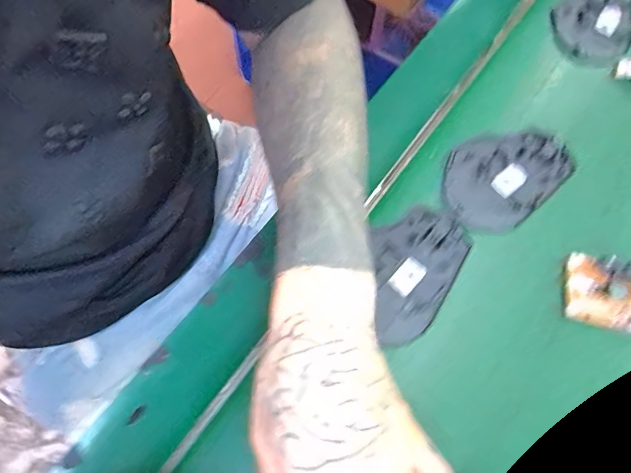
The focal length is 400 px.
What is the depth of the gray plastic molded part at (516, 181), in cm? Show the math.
Opposite edges: (443, 170), (575, 170)
Real span ≈ 10.4 cm
Span in the image = 575 − 443 = 132 px
Depth = focal length × real span / span in the image = 400 × 10.4 / 132 = 31.5 cm
